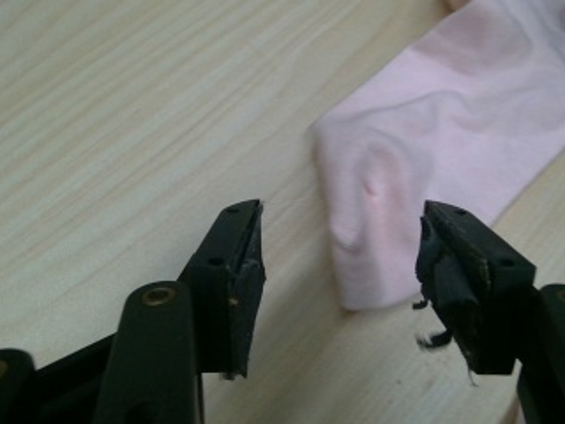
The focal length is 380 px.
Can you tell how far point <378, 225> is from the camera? 137 mm
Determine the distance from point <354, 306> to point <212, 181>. 69 mm
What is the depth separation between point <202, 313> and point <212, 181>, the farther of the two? 73 mm
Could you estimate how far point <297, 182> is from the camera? 146 mm
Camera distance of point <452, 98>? 157 mm
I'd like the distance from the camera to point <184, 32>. 168 mm
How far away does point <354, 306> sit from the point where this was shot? 132 mm
